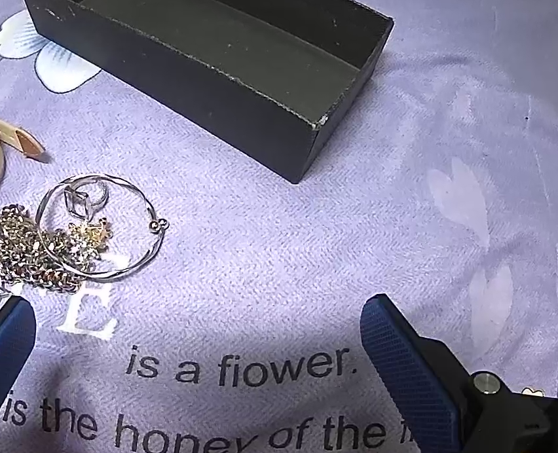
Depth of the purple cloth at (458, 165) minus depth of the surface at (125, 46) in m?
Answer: 0.035 metres
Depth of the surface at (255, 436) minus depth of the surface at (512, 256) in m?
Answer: -0.052 metres
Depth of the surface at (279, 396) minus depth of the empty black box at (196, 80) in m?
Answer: -0.025 metres
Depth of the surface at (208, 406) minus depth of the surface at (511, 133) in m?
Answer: -0.092 metres
